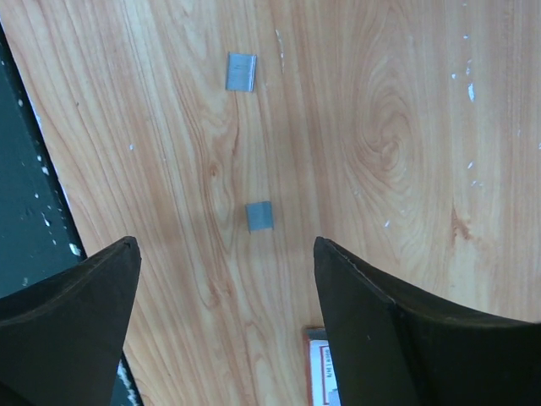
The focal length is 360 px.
The small grey staple block located at 242,63 is positioned to the gripper's right.
The image puts the small grey staple block located at 242,63 at a depth of 167 mm.
